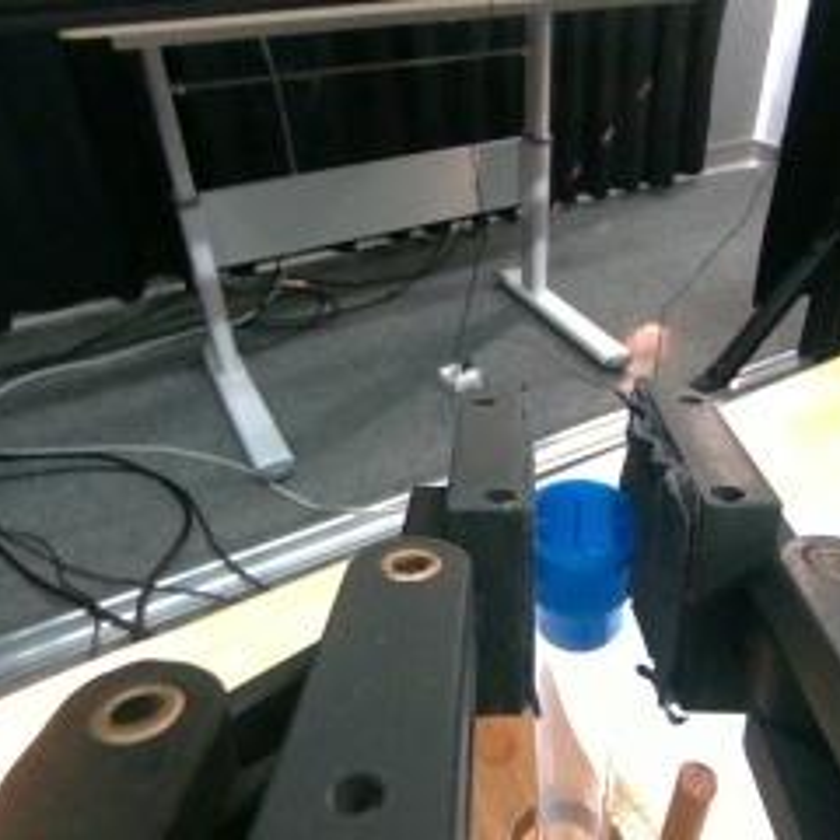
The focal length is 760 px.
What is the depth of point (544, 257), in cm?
180.4
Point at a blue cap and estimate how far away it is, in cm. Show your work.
Position in the image: (586, 523)
Edges: (586, 481), (586, 649)
Size in the image = 649 - 481 = 168 px
Real size: about 2.1 cm
Depth = focal length * real size / size in the image = 760 * 2.1 / 168 = 9.5 cm
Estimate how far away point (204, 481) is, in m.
1.364
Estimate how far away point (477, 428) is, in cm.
9.3
